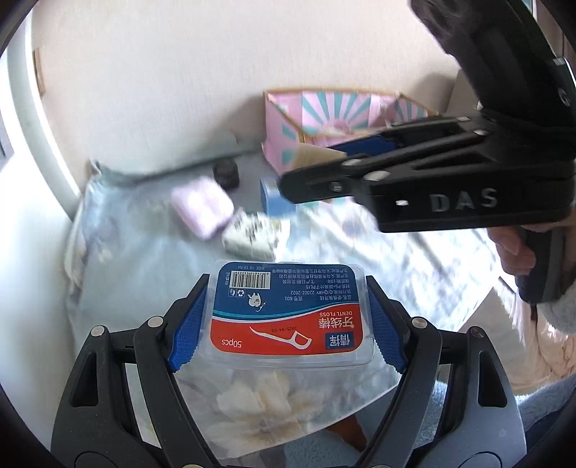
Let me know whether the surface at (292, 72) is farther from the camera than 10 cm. yes
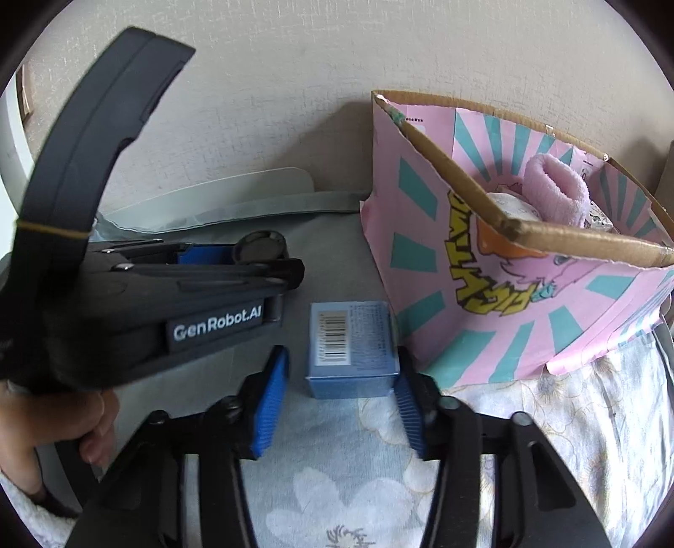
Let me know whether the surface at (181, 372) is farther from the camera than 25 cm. no
